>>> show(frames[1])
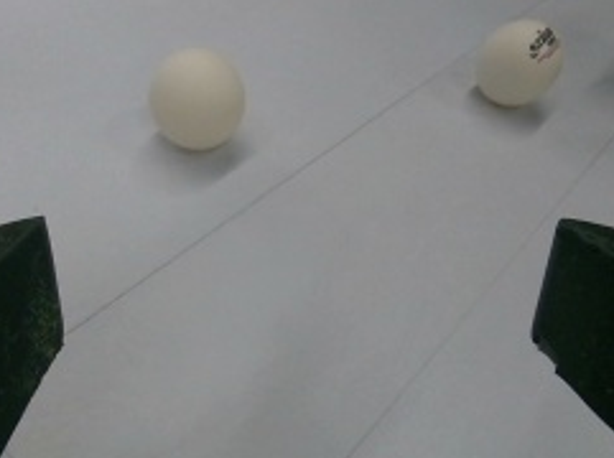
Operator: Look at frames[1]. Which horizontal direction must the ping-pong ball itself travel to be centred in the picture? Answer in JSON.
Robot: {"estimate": "right"}
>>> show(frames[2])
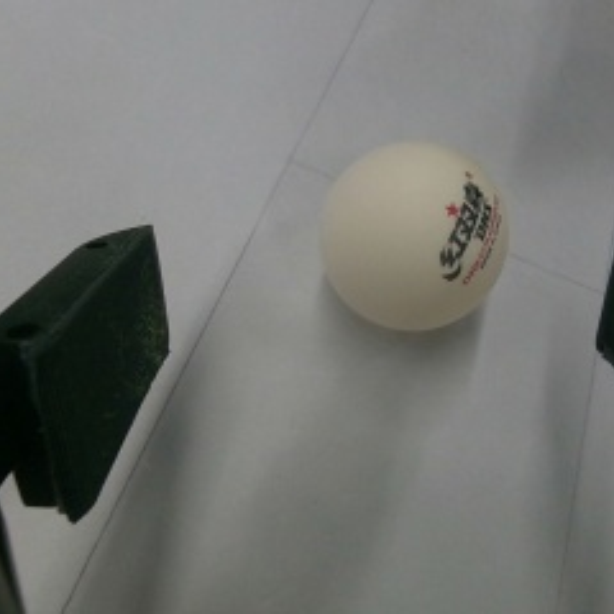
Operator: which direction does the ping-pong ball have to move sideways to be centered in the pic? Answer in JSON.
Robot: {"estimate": "left"}
